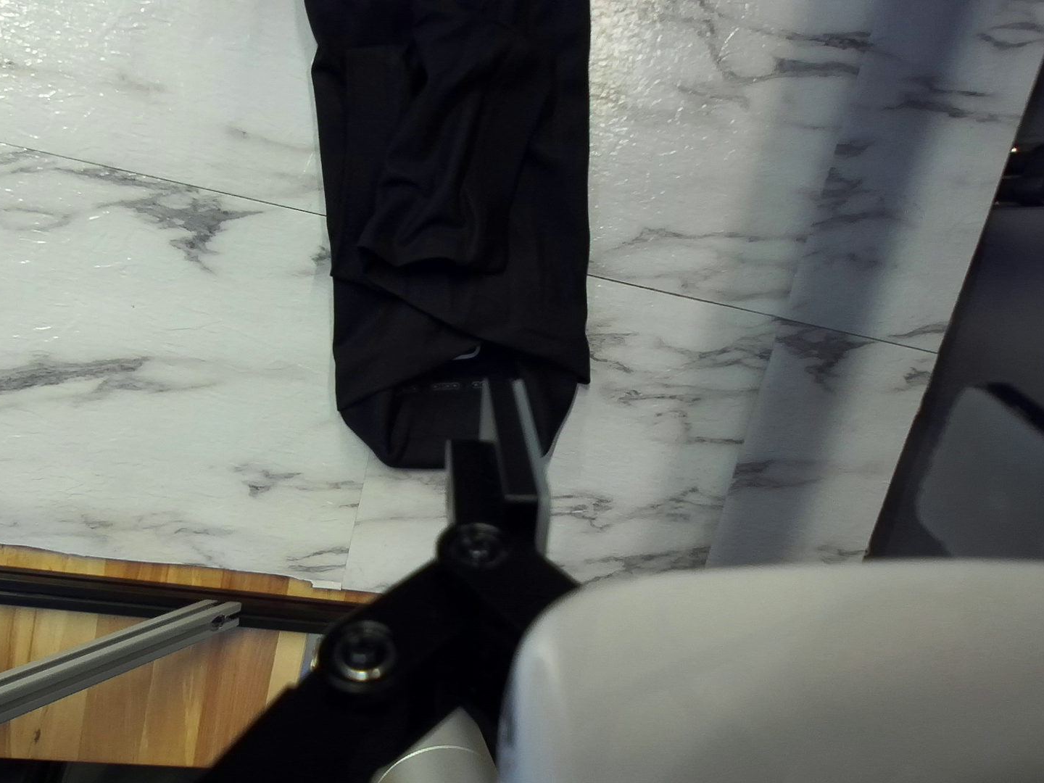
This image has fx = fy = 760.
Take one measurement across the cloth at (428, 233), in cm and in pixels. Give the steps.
True size ≈ 18.6 cm
Edges: (329, 233), (587, 233)
Apparent size = 587 − 329 = 258 px
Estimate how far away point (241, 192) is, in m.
0.515
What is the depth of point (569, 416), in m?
0.599
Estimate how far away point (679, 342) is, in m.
0.603
